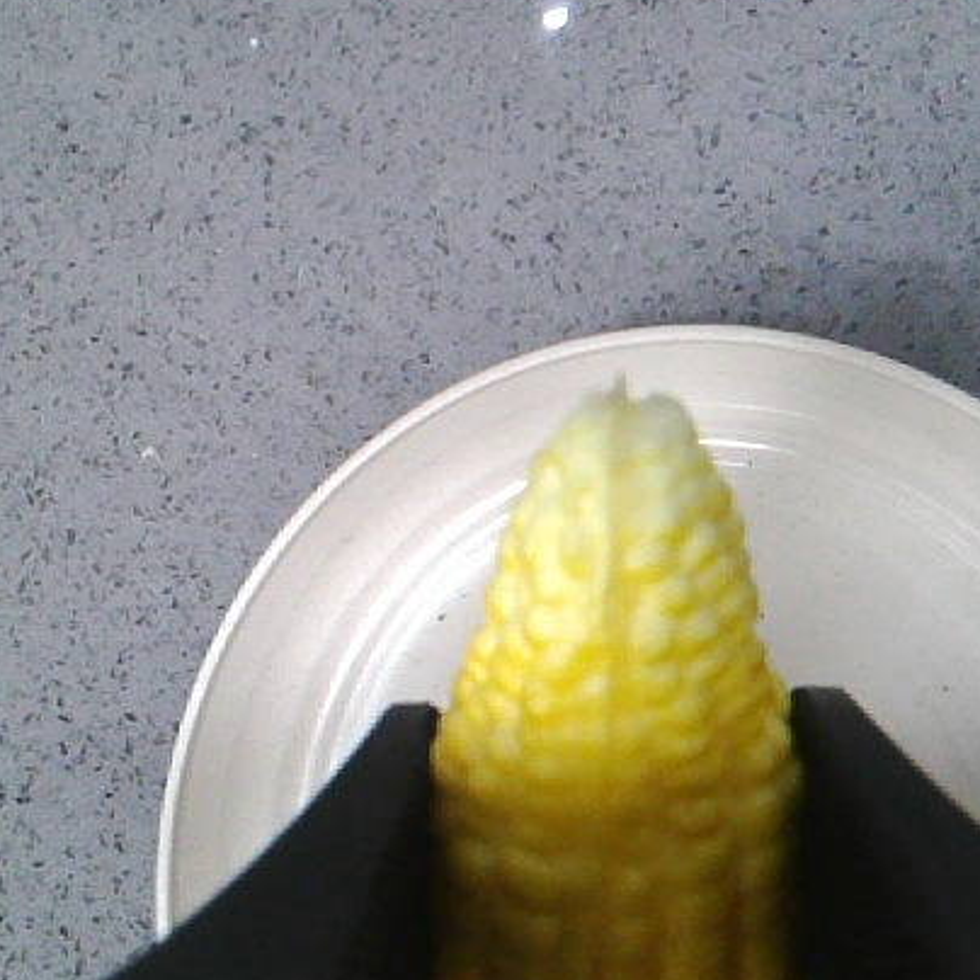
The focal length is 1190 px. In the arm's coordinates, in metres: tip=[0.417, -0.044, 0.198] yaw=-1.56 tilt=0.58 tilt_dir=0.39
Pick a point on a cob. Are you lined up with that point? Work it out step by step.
Cob: at (617, 767)
Spot straight below the gripper: (610, 787)
Gap right in the image ≈ 0.006 m
Gap up in the image ≈ 0.004 m
Image right, in the arm's axes = (cos(yaw), sin(yaw)) = (cos(-1.56), sin(-1.56)) = (0.011, -1.000)
Image up, in the arm's axes = (-sin(yaw), cos(yaw)) = (1.000, 0.011)
Move = gap right * image right + gap up * image up = 0.006 * (0.011, -1.000) + 0.004 * (1.000, 0.011) = (0.004, -0.006) m
New position = tip + move = (0.417, -0.044) + (0.004, -0.006) = (0.421, -0.050) m
Length of the move = sqrt(0.004^2 + (-0.006)^2) = 0.007 m
Lined up (within 0.02 m)? 0.007 < 0.02, so yes
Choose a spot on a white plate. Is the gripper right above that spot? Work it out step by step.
White plate: at (949, 576)
Spot straight below the gripper: (610, 787)
Gap right in the image ≈ 0.040 m
Gap up in the image ≈ 0.030 m
Image right, in the arm's axes = (cos(yaw), sin(yaw)) = (cos(-1.56), sin(-1.56)) = (0.011, -1.000)
Image up, in the arm's axes = (-sin(yaw), cos(yaw)) = (1.000, 0.011)
Move = gap right * image right + gap up * image up = 0.040 * (0.011, -1.000) + 0.030 * (1.000, 0.011) = (0.030, -0.040) m
New position = tip + move = (0.417, -0.044) + (0.030, -0.040) = (0.447, -0.084) m
Length of the move = sqrt(0.030^2 + (-0.040)^2) = 0.050 m
Lined up (within 0.02 m)? 0.050 >= 0.02, so no
